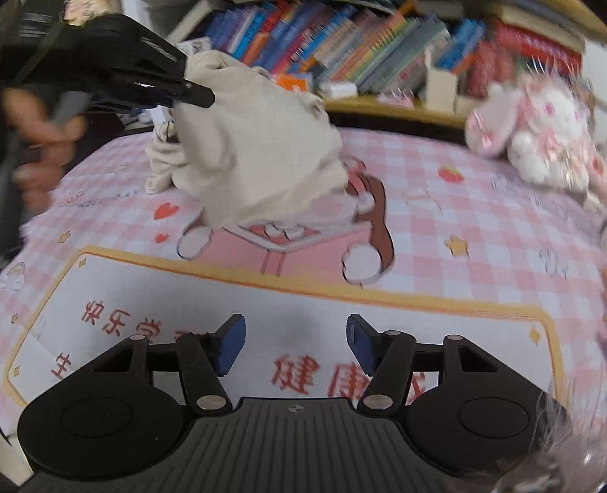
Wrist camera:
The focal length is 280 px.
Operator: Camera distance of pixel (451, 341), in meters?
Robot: 0.079 m
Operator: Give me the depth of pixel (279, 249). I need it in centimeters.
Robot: 24.8 cm
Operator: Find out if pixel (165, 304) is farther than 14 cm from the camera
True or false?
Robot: true
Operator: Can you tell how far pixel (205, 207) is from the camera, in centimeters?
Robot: 27.6 cm
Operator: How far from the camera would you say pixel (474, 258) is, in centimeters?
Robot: 22.0 cm
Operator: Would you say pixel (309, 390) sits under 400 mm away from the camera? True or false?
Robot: true
